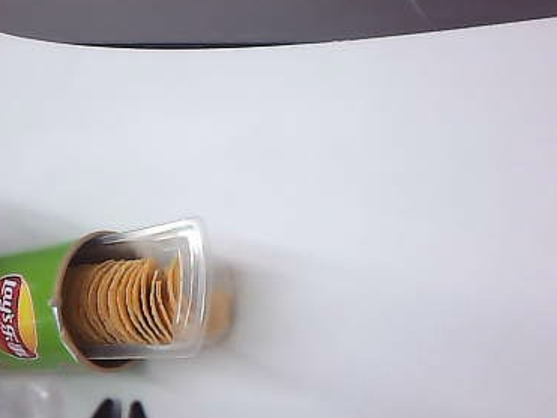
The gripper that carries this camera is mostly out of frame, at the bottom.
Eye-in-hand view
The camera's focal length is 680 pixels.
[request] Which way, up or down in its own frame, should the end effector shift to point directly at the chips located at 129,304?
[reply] down
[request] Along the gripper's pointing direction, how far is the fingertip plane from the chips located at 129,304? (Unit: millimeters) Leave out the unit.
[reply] 149
